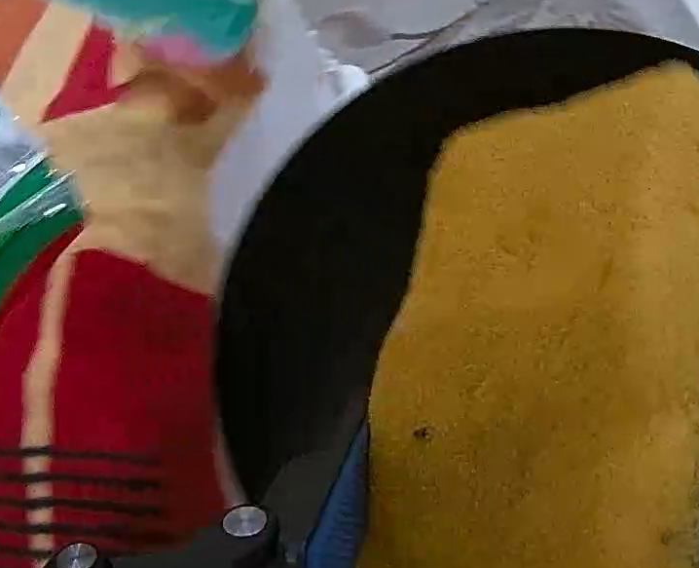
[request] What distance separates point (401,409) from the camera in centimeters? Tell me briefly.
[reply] Around 9.8 centimeters.
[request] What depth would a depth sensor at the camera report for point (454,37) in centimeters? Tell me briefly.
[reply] Approximately 89.0 centimeters.
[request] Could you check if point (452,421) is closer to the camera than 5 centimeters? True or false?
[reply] False.
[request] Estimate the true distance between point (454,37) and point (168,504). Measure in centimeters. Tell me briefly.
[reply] 87.1 centimeters
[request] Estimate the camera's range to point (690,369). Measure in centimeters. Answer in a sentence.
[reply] I'd say 6.3 centimeters.
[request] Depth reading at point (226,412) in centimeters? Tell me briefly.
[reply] Looks like 17.8 centimeters.
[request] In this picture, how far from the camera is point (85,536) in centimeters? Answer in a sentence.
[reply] It's 16.6 centimeters away.
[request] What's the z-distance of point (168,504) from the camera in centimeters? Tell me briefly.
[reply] About 18.5 centimeters from the camera.
